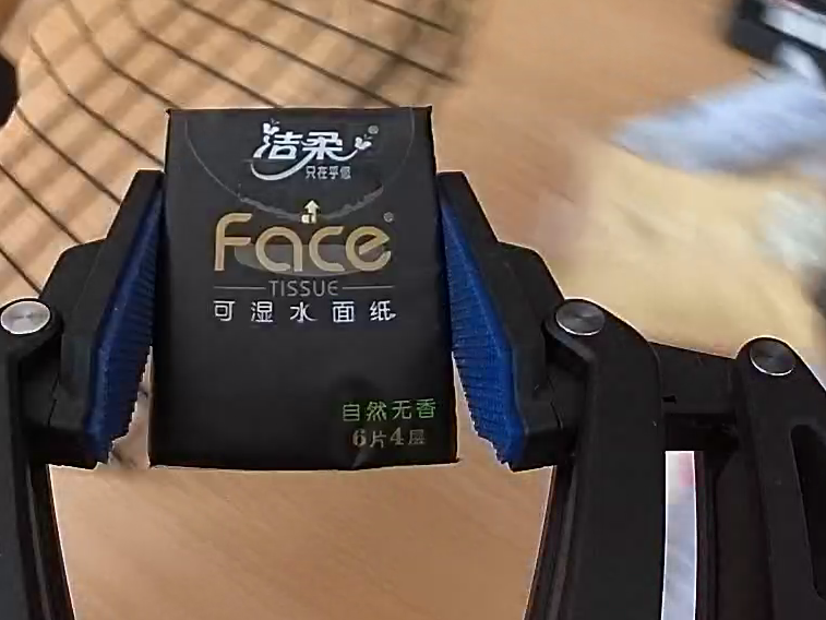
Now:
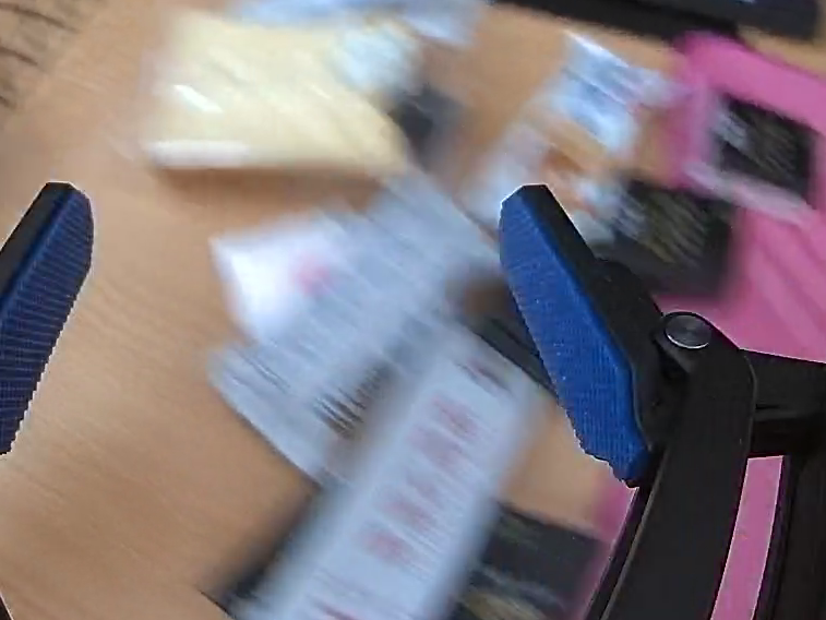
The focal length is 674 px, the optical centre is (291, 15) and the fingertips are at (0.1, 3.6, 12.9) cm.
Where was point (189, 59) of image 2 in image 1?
[598, 202]
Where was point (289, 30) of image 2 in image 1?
[706, 180]
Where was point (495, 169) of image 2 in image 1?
out of view
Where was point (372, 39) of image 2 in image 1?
[796, 206]
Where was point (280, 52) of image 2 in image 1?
[699, 209]
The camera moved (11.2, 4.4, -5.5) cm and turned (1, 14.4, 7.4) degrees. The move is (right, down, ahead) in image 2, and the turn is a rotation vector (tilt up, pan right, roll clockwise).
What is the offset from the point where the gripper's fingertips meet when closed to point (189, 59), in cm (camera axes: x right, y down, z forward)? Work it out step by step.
Match in image 1: (598, 202)
Lens distortion: too large to triangulate
Depth: about 31.2 cm
Right of the camera = (x - centre x) * depth / focal length = (189 - 291) * 31.2 / 674 = -4.7 cm
Down from the camera = (y - centre y) * depth / focal length = (59 - 15) * 31.2 / 674 = 2.0 cm
Offset = (right, down, depth) - fingertips = (-4.7, 2.0, 31.2) - (0.1, 3.6, 12.9) = (-4.8, -1.6, 18.3) cm
Is that point where the fingertips would close? no
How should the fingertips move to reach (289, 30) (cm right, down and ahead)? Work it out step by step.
Match in image 1: (706, 180)
Lens distortion: too large to triangulate
Depth: about 31.2 cm
Right of the camera = (x - centre x) * depth / focal length = (289 - 291) * 31.2 / 674 = -0.1 cm
Down from the camera = (y - centre y) * depth / focal length = (30 - 15) * 31.2 / 674 = 0.7 cm
Offset = (right, down, depth) - fingertips = (-0.1, 0.7, 31.2) - (0.1, 3.6, 12.9) = (-0.2, -2.9, 18.3) cm
Is that point where the fingertips would close? no
